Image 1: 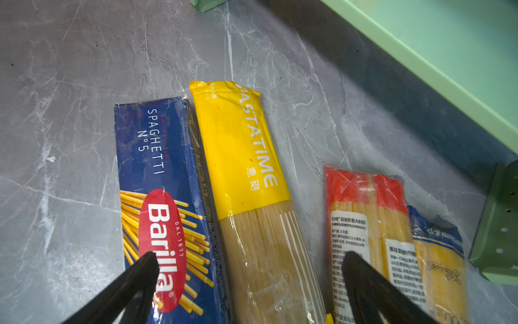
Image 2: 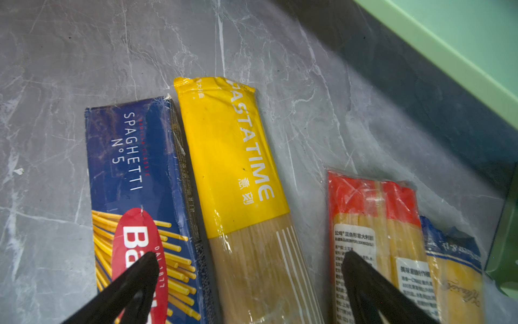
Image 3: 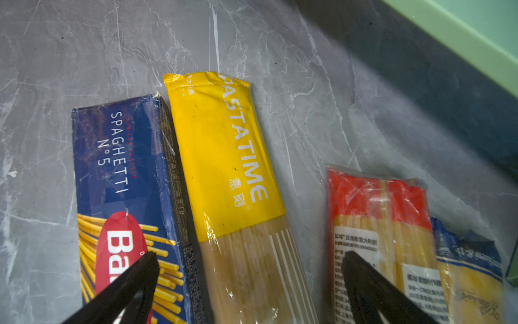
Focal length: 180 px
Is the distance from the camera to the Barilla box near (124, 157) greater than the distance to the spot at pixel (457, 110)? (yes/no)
No.
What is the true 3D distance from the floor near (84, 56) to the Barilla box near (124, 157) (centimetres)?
15.5 cm.
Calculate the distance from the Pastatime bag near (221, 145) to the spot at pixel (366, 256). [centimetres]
14.5 cm.
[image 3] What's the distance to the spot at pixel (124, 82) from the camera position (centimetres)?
20.4 cm.
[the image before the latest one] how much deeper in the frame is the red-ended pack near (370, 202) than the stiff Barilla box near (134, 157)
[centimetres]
2.4 cm.
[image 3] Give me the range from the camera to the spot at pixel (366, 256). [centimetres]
14.5 cm.
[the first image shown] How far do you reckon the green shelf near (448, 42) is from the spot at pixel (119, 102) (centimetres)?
32.5 cm.
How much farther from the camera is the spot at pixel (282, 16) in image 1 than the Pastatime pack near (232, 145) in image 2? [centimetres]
15.0 cm.
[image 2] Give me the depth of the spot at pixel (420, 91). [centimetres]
26.9 cm.
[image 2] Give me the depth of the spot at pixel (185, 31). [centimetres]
24.2 cm.
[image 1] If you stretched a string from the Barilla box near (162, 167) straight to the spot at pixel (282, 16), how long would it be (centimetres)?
31.5 cm.
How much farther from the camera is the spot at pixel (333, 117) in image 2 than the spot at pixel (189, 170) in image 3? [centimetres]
7.9 cm.
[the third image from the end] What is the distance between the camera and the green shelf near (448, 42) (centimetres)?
14.2 cm.
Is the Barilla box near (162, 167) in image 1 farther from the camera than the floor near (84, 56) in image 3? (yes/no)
No.
